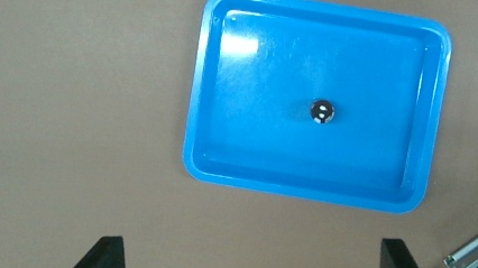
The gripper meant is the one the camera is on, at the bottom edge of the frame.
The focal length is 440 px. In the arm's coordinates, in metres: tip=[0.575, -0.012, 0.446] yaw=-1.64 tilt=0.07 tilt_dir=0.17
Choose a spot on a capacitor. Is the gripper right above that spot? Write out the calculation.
Capacitor: at (322, 112)
Where the gripper would land: (278, 136)
Offset right in the image: about 0.059 m
Offset up in the image: about 0.036 m
Image right, in the arm's axes = (cos(yaw), sin(yaw)) = (cos(-1.64), sin(-1.64)) = (-0.069, -0.998)
Image up, in the arm's axes = (-sin(yaw), cos(yaw)) = (0.998, -0.069)
Move = offset right * image right + offset up * image up = 0.059 * (-0.069, -0.998) + 0.036 * (0.998, -0.069) = (0.032, -0.061) m
Target = tip + move = (0.575, -0.012) + (0.032, -0.061) = (0.607, -0.073) m
Length of the move = sqrt(0.032^2 + (-0.061)^2) = 0.069 m
Lined up (within 0.02 m)? 0.069 >= 0.02, so no
